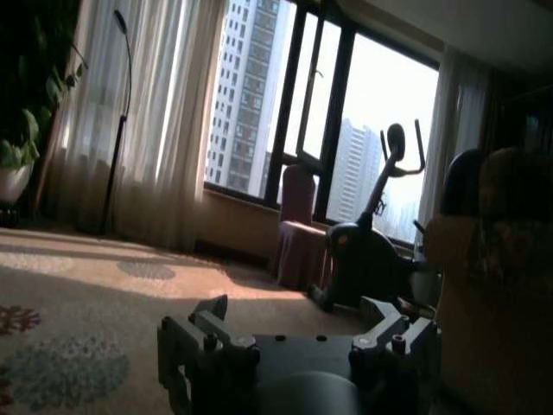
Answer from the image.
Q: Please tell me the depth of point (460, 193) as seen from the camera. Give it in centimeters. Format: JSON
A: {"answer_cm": 136.5}
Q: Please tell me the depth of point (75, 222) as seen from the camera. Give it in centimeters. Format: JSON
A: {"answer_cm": 247.5}
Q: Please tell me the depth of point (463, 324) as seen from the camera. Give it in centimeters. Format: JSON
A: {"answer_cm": 126.8}
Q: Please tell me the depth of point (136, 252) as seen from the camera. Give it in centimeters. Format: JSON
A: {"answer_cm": 218.5}
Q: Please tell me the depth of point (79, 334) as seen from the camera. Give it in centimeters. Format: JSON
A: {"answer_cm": 100.7}
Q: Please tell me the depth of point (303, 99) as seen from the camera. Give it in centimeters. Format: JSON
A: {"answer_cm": 320.9}
